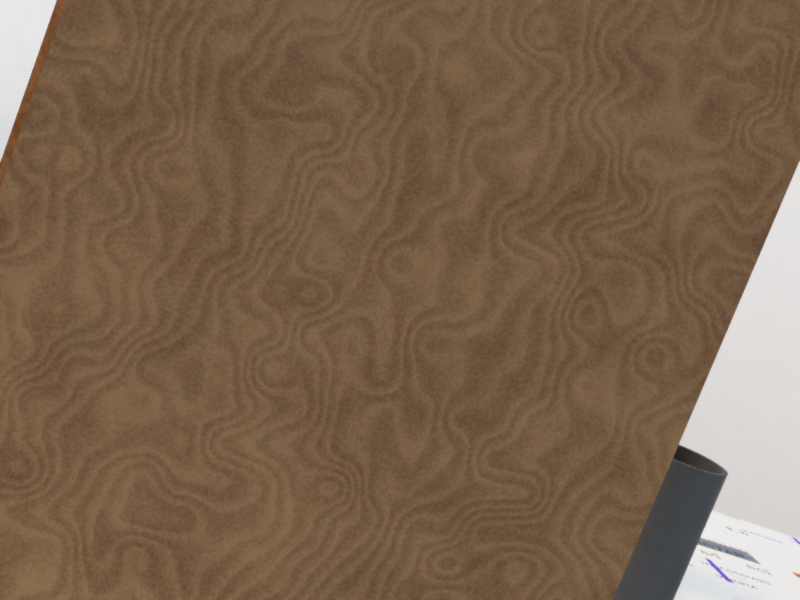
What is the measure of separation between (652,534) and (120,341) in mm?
589

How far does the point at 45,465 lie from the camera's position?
568 mm

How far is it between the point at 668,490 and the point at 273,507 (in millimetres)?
535

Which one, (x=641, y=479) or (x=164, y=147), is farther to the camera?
(x=641, y=479)

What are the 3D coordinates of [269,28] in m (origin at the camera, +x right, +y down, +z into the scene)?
(-0.045, -0.093, 0.547)

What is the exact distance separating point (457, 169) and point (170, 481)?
5.97 inches

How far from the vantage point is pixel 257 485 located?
579mm

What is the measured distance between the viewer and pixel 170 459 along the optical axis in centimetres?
57.3

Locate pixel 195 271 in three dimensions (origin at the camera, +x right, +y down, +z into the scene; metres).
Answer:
(-0.072, -0.010, 0.560)

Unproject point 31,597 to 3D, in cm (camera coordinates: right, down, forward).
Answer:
(-13.3, 10.7, 57.7)

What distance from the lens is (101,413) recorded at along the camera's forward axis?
1.859 feet

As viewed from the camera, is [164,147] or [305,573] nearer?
[164,147]

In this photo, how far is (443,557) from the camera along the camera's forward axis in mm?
593

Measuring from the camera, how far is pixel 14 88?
4.427 m

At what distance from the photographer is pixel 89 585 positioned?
1.900 ft

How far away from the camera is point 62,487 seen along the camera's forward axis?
1.872ft

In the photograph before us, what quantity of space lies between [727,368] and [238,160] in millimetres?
4476

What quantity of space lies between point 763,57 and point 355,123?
5.80 inches

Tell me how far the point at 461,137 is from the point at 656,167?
7.2cm

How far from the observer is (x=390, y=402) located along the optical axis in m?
0.578
